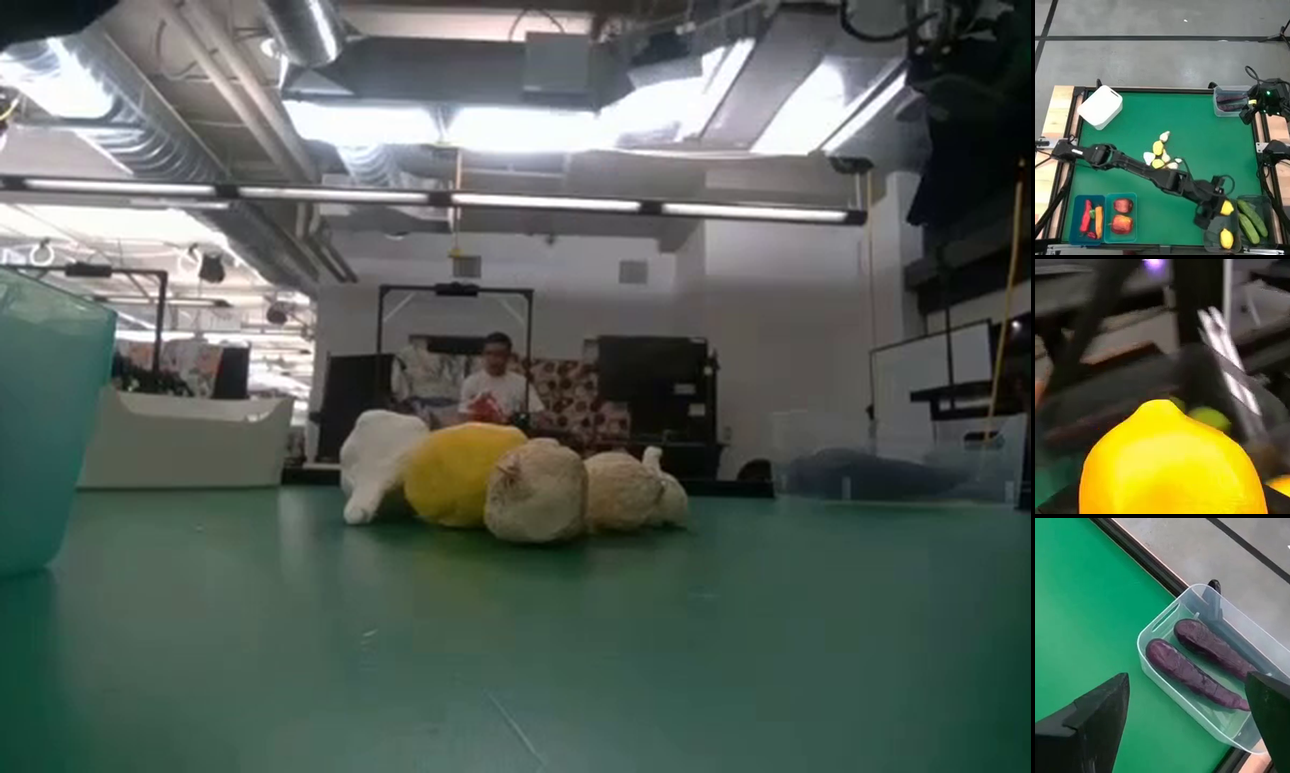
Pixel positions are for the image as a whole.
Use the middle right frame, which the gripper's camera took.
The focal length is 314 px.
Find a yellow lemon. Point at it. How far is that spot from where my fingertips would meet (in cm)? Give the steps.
Where the fingertips would meet: pixel (1170, 484), depth ≈ 11.0 cm
Yellow lemon: pixel (1166, 493), depth ≈ 7.8 cm
Forward = object depth - fingertip depth = 7.8 - 11.0 = -3.2 cm
Right of the fingertips ≈ -0.4 cm
Down from the fingertips ≈ -0.3 cm
Distance = √(forward² + right² + down²) = √((-3.2)² + (-0.4)² + (-0.3)²) = 3.2 cm
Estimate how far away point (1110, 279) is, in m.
0.259
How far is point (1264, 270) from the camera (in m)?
2.140
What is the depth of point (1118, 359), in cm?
43.0
